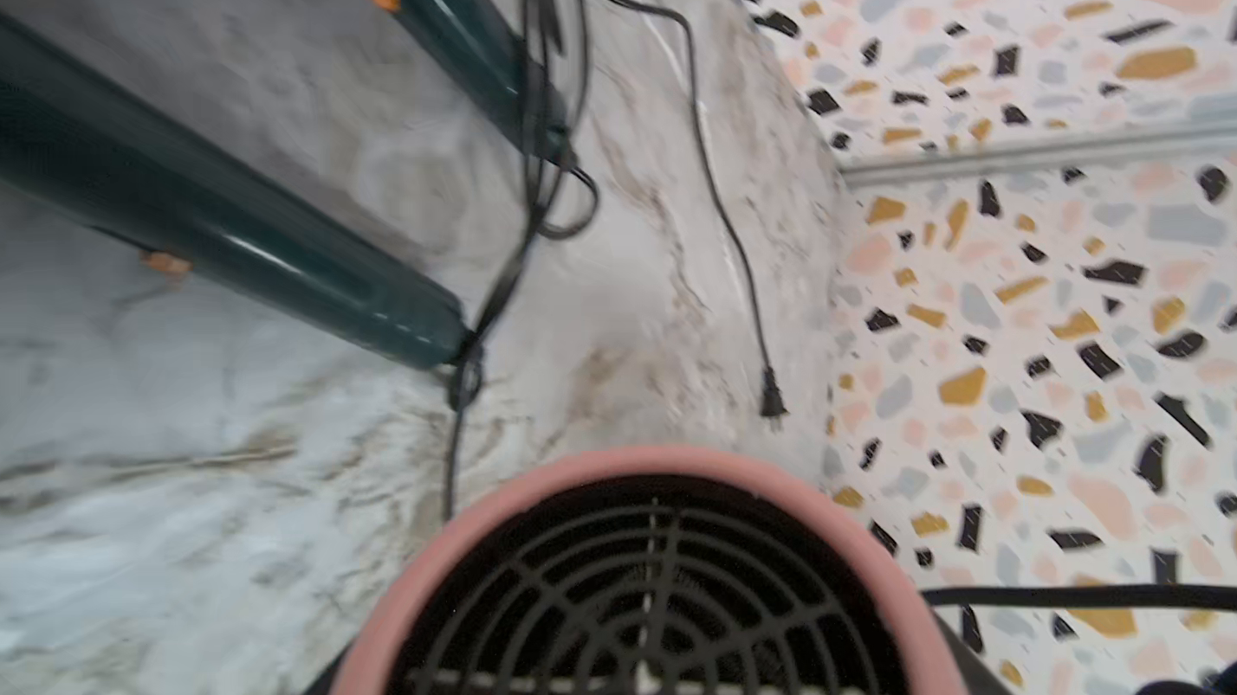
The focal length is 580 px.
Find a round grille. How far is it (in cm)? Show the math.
Pixel: (650, 643)
Edge pixels: (409, 637), (886, 635)
Span in pixels = √((886 − 409)² + (637 − 635)²) = 477 px
True span ≈ 5.5 cm
Distance = focal length × true span / span in pixels = 580 × 5.5 / 477 = 6.7 cm
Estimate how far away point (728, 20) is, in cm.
50.0
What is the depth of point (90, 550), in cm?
16.5
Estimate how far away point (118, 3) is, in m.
0.168
